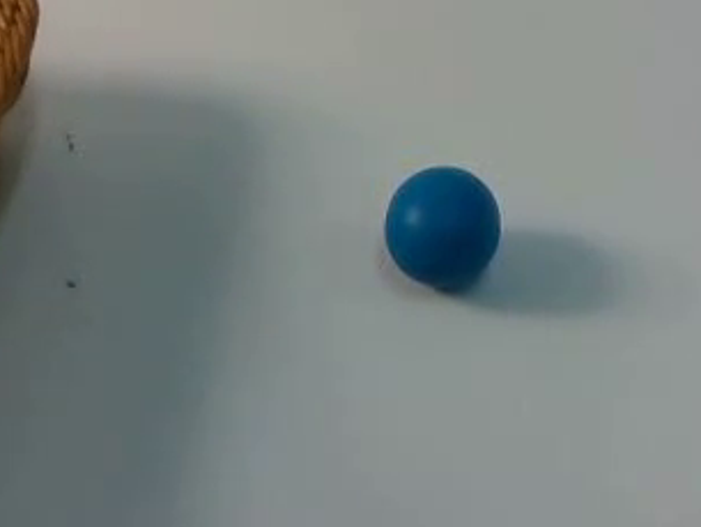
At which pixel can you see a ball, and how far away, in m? (440,226), 0.478 m
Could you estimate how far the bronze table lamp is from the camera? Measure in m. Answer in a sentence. I can't spot any bronze table lamp.
